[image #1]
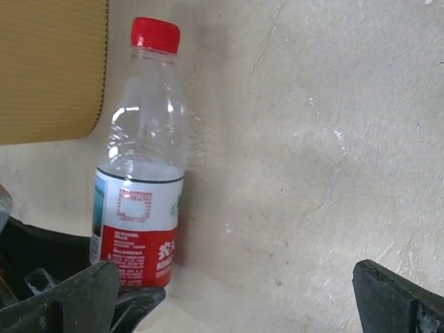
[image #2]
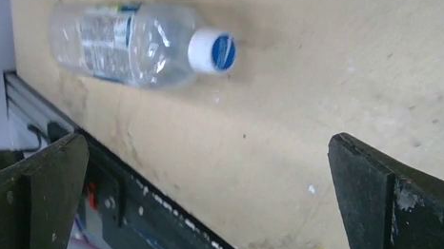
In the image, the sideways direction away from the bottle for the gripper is right.
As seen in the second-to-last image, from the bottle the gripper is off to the right.
